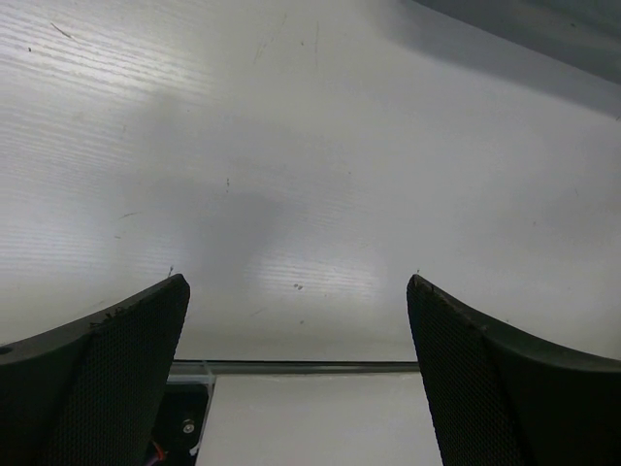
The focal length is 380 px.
Operator: Order the spot at (2, 247) and the spot at (229, 401) by distance to the camera: which is closest? Return JSON.
Robot: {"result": "spot at (2, 247)"}
Operator: Camera distance of the table at (310, 147) (cm)? Return JSON.
Robot: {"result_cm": 32.6}
Operator: Determine the additional camera distance of the spot at (550, 203) over the spot at (268, 84). Use cm. Return JSON.
Robot: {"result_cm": 16.0}
Operator: the depth at the spot at (289, 180) (cm)? Return JSON.
Robot: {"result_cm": 32.9}
Operator: Depth of the spot at (31, 86) from the viewer (cm)? Return JSON.
Robot: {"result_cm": 24.5}
Operator: depth from camera for the spot at (209, 38)
Use cm. Return JSON.
Robot: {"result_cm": 27.3}
Operator: How far do you reckon the spot at (550, 203) is from the table at (310, 147) (cm)? Return JSON.
Robot: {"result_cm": 32.1}
